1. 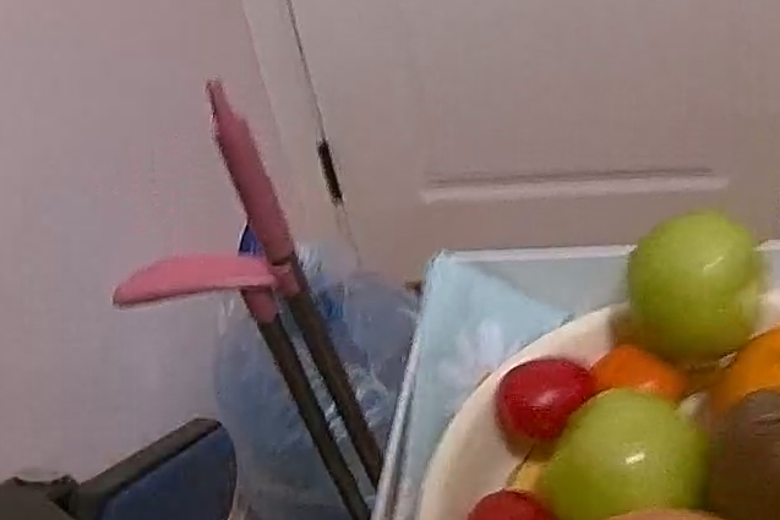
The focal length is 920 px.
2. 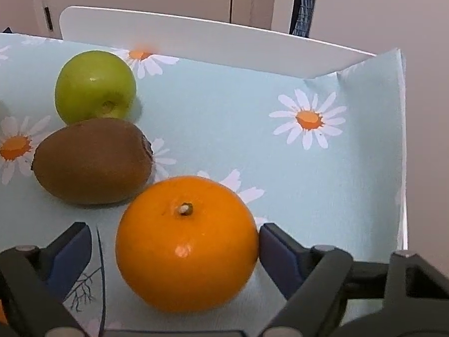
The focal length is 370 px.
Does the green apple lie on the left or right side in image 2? left
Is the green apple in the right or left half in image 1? right
